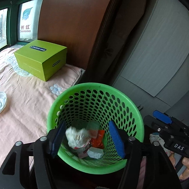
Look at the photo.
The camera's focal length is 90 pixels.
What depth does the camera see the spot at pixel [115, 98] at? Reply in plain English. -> The spot at pixel [115, 98] sits 322 millimetres from the camera.
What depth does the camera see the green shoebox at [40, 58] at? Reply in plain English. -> The green shoebox at [40, 58] sits 240 millimetres from the camera.
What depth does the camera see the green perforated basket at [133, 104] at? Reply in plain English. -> The green perforated basket at [133, 104] sits 279 millimetres from the camera.
